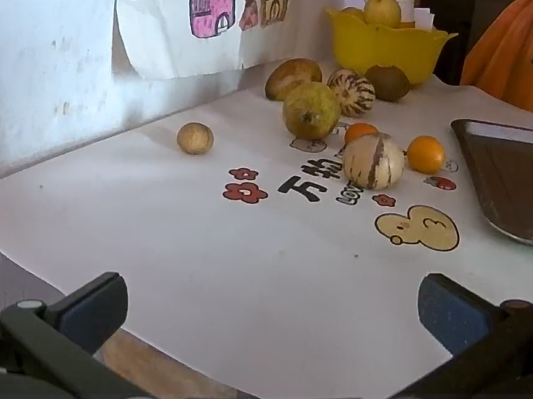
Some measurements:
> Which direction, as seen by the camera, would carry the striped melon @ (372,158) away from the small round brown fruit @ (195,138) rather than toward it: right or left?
right
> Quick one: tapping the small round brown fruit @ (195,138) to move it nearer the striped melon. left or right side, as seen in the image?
left
